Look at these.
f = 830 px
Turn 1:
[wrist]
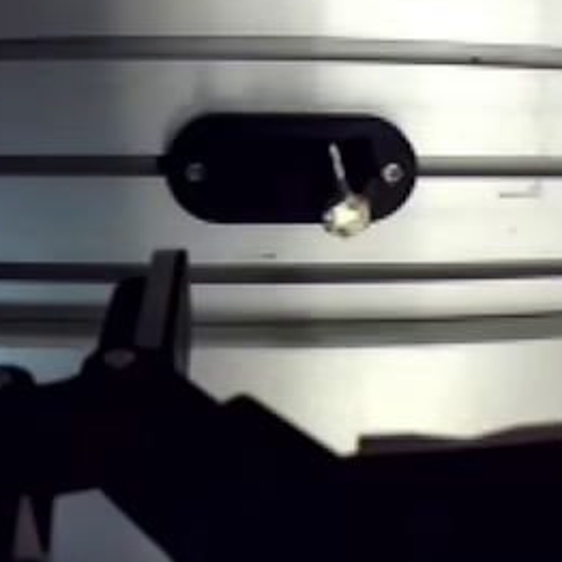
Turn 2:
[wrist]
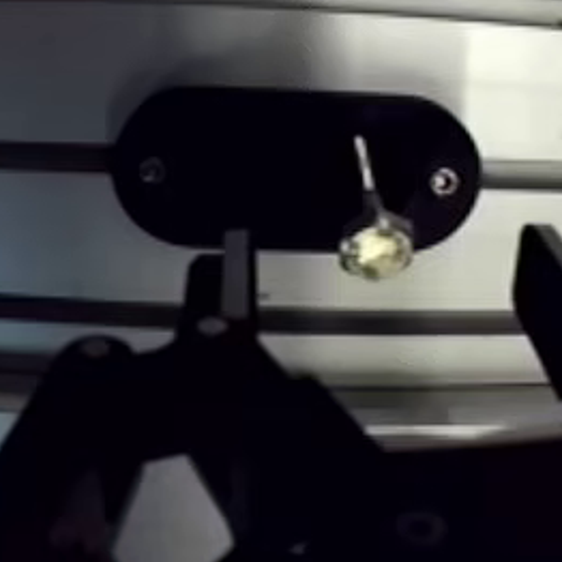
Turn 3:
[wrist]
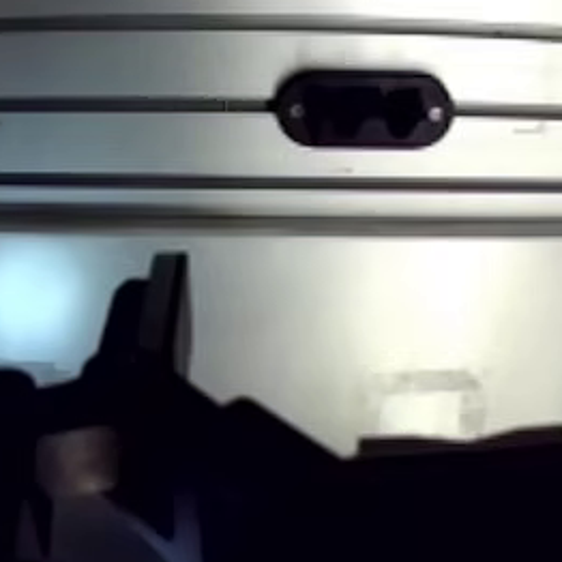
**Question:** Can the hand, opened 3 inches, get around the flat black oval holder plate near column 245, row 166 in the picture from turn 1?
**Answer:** yes

